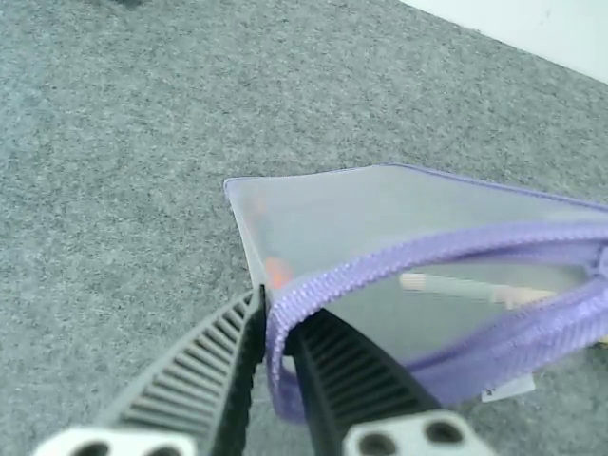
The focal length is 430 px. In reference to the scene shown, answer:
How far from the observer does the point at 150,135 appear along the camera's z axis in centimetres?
31.8

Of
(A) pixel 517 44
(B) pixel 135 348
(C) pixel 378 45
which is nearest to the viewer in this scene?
(B) pixel 135 348

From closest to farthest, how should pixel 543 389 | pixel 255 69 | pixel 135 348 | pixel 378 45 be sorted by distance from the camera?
pixel 135 348 → pixel 543 389 → pixel 255 69 → pixel 378 45

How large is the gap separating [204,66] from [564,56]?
35.6 centimetres

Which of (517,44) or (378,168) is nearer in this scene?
(378,168)

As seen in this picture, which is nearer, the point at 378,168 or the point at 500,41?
the point at 378,168

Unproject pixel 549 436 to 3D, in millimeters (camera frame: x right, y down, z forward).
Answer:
(149, 126, 259)

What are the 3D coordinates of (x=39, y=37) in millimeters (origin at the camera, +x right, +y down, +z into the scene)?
(-213, -153, 346)

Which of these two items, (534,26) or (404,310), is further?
(534,26)

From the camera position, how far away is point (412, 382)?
0.091 m

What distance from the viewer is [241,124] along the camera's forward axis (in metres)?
0.337

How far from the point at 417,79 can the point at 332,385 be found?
0.362 m

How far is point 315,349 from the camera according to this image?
0.340 ft

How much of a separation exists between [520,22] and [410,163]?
0.695 ft

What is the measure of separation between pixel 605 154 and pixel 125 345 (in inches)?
16.59

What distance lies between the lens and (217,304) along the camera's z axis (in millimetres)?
264

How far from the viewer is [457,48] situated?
1.396 ft

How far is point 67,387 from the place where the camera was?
23.0 centimetres

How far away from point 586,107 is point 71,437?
0.487 meters

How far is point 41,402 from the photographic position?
22.5 cm

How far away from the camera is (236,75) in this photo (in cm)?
36.1

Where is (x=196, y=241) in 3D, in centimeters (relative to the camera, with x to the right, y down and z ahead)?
(-7.0, 1.0, 28.3)
